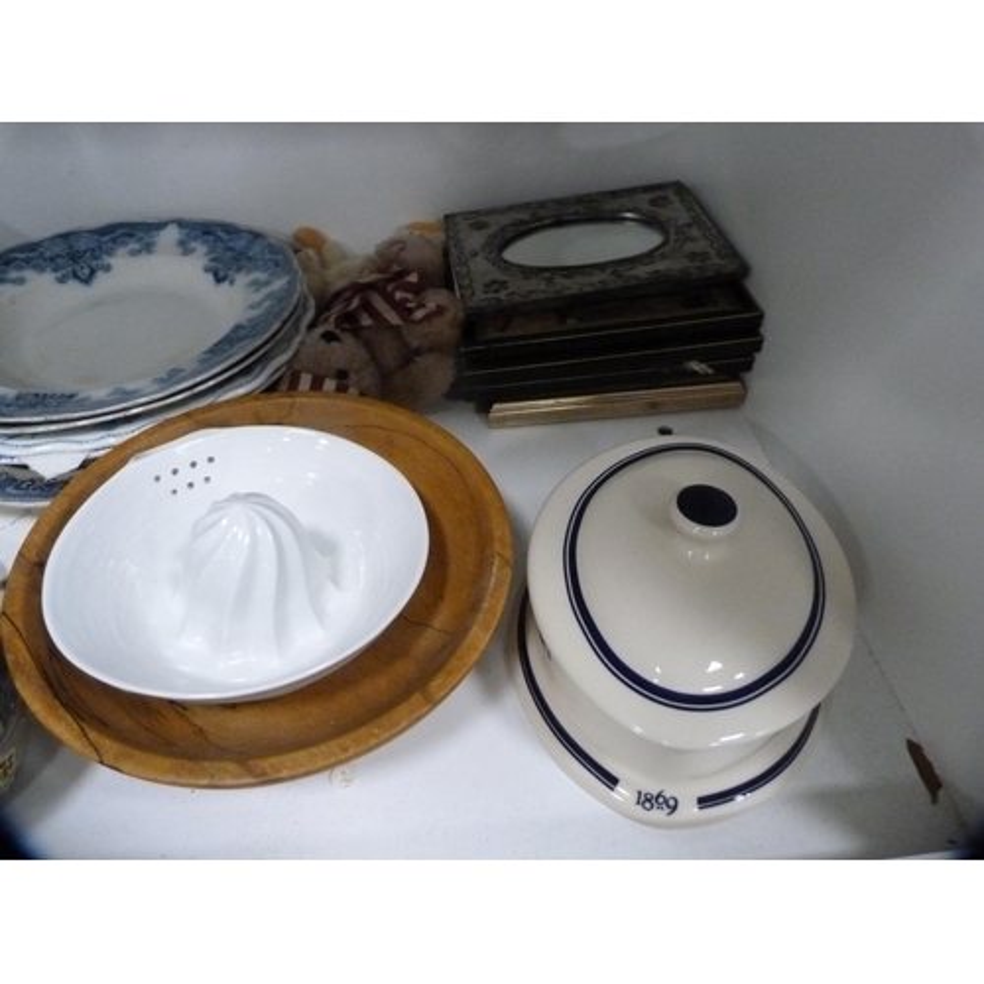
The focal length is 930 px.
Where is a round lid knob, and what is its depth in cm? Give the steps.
Location: (705, 512)
Opposite edges: (674, 506), (737, 518)
Span in the image = sqrt((737 - 674)^2 + (518 - 506)^2) = 64 px
Real span ≈ 3.2 cm
Distance from the camera = focal length * real span / span in the image = 930 * 3.2 / 64 = 46.5 cm
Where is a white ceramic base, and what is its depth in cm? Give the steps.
Location: (642, 760)
Opposite edges: (520, 697), (776, 792)
Span in the image = sqrt((776 - 520)^2 + (792 - 697)^2) = 273 px
Real span ≈ 14.4 cm
Distance from the camera = focal length * real span / span in the image = 930 * 14.4 / 273 = 49.1 cm
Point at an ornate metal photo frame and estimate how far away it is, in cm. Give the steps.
Location: (587, 280)
Opposite edges: (449, 260), (725, 237)
Span in the image = sqrt((725 - 449)^2 + (260 - 237)^2) = 277 px
Real span ≈ 19.9 cm
Distance from the camera = focal length * real span / span in the image = 930 * 19.9 / 277 = 66.8 cm
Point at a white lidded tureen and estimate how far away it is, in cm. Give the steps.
Location: (679, 630)
Opposite edges: (676, 823), (687, 441)
Span in the image = sqrt((687 - 676)^2 + (823 - 441)^2) = 382 px
Real span ≈ 19.3 cm
Distance from the camera = focal length * real span / span in the image = 930 * 19.3 / 382 = 47.0 cm
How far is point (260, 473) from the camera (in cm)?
56.1
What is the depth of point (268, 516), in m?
0.501
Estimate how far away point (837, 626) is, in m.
0.456
